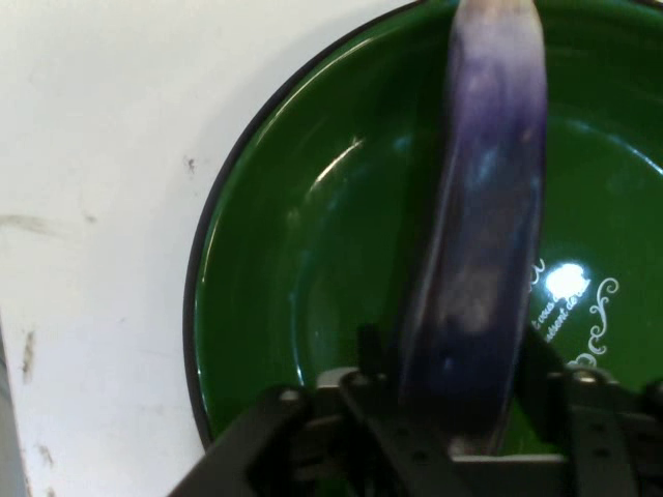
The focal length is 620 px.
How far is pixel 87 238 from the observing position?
9.93 inches

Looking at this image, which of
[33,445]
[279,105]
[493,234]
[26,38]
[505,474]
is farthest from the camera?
[26,38]

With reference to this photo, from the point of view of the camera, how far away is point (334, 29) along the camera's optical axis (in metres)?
0.249

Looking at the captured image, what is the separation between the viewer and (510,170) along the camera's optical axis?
179mm

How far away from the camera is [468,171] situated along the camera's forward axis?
7.05 inches

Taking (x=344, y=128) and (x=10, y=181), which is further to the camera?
(x=10, y=181)

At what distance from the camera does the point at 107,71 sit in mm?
260

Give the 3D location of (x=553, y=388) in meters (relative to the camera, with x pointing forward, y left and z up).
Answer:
(0.148, -0.052, -0.033)

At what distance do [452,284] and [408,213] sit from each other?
0.206 feet

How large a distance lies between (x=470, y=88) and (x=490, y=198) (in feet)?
0.111

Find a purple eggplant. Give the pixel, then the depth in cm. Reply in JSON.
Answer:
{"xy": [481, 207], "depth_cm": 17.7}

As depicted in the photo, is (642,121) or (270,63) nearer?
(642,121)

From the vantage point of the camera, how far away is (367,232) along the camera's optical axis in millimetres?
234

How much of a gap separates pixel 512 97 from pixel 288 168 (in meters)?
0.082

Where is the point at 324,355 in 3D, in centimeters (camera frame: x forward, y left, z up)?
(23.0, 0.3, -4.0)

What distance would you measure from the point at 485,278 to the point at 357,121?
3.39 inches

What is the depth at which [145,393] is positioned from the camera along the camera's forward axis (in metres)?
0.242

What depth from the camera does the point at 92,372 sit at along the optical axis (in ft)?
0.805
